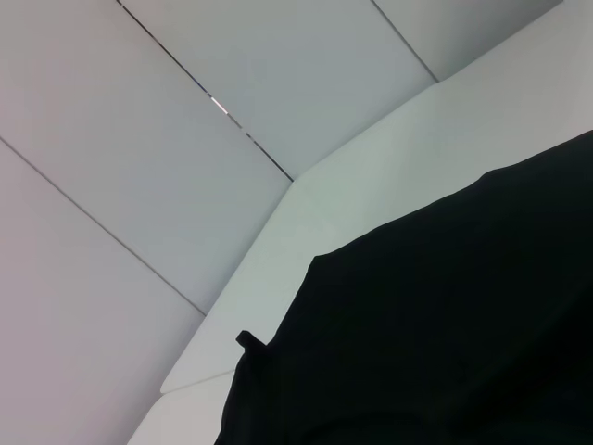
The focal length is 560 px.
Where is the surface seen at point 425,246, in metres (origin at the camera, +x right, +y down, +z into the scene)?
(0.130, 0.022, 0.590)

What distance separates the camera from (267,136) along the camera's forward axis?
1212mm

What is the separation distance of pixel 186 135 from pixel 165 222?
0.628 ft

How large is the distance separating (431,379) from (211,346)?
507 millimetres

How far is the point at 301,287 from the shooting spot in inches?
30.11

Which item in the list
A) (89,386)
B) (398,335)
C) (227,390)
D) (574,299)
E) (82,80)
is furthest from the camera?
(82,80)

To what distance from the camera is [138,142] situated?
1.051 meters

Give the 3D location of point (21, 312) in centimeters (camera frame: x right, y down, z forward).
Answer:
(-42.1, 13.2, 85.3)

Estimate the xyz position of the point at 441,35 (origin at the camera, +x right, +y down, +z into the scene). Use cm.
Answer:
(23.5, -32.0, 95.5)

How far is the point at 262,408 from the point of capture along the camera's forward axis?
59.1 cm

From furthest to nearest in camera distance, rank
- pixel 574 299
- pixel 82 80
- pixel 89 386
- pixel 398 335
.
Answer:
pixel 82 80 → pixel 89 386 → pixel 398 335 → pixel 574 299

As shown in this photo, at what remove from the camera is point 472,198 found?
590mm

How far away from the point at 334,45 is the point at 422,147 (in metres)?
0.322

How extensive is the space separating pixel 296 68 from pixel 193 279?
1.473 feet

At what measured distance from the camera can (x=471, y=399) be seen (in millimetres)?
384

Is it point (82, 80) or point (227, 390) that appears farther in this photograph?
point (82, 80)

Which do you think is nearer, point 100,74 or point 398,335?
point 398,335

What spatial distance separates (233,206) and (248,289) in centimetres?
26.3

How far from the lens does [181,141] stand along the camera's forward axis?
1.112 meters

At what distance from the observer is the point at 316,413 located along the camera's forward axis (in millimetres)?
510

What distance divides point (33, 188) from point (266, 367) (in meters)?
0.516

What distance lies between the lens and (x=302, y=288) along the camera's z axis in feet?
2.496

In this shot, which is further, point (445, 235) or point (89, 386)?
point (89, 386)
